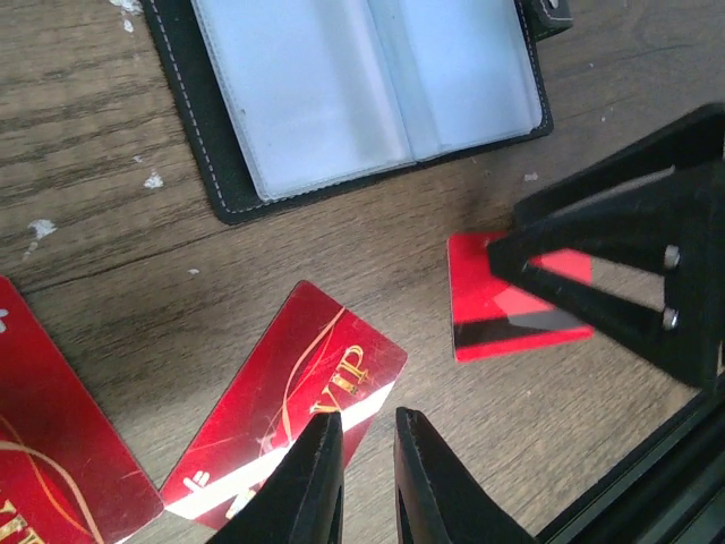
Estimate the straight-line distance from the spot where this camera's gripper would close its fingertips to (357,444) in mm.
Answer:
79

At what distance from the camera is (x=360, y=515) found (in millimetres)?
168

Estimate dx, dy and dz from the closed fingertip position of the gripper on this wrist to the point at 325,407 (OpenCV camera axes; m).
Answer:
(-0.016, 0.013, 0.067)

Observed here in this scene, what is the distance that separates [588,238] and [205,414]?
135 mm

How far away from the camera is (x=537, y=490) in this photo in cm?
20.6

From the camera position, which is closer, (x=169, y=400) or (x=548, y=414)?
(x=169, y=400)

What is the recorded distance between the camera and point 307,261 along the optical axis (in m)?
0.16

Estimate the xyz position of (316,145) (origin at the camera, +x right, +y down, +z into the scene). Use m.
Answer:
(-0.017, -0.044, 0.148)

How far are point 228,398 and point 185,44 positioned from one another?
0.377ft

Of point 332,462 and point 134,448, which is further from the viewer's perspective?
point 134,448

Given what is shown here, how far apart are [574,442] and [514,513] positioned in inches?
1.85

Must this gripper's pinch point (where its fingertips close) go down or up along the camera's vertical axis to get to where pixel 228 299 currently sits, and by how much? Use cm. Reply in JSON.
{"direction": "up", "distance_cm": 2.7}

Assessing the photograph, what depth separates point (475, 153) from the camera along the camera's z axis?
0.625 ft

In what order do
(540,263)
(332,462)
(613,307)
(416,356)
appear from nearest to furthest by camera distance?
(332,462)
(613,307)
(416,356)
(540,263)

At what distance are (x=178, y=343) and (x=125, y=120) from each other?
0.07 m

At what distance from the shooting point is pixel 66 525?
5.01 inches

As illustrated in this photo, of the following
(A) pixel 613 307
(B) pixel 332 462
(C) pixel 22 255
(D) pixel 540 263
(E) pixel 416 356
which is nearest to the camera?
(B) pixel 332 462

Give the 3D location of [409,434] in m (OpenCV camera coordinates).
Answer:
(0.008, 0.028, 0.080)

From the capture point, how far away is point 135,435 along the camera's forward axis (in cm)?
13.6

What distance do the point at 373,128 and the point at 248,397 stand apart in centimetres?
10.3

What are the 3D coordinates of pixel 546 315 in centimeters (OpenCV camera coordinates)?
(8.5, 1.9, 20.9)

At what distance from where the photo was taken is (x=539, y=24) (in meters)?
0.18

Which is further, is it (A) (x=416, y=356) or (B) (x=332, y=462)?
(A) (x=416, y=356)

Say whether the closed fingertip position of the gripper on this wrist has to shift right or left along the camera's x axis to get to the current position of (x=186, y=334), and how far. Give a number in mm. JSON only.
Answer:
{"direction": "left", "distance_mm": 59}

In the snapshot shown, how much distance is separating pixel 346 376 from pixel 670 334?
10.6 cm

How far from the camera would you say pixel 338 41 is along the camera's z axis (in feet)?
0.50

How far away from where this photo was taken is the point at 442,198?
0.18 metres
